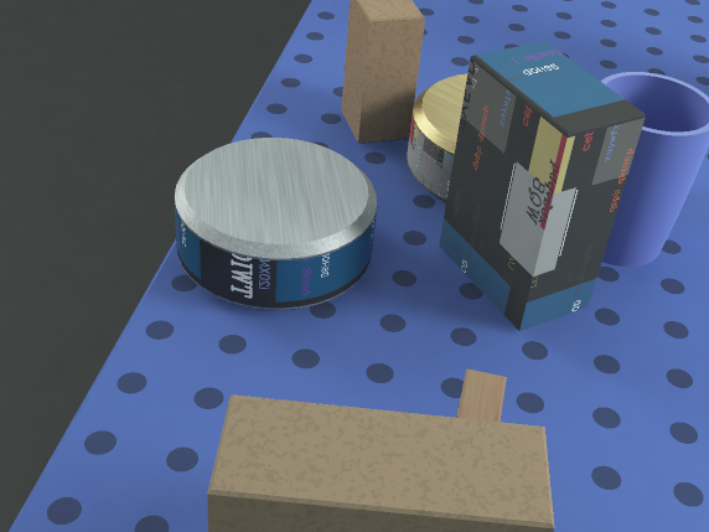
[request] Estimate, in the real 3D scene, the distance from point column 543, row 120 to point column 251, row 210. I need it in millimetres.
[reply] 124
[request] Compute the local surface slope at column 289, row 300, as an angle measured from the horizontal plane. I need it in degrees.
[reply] 90
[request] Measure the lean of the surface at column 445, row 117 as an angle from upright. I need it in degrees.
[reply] 90
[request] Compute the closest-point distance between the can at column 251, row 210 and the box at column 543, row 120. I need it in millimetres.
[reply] 32
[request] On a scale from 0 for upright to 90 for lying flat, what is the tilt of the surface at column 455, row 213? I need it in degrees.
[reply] 0
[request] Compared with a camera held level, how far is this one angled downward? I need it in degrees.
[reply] 40
